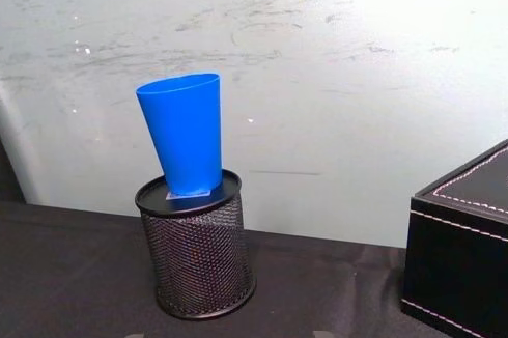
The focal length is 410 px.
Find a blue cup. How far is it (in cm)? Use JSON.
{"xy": [184, 132], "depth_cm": 28.5}
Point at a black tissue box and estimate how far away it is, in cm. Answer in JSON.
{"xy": [480, 247], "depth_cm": 23.1}
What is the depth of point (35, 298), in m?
0.392
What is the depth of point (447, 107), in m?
0.514
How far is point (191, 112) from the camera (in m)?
0.279
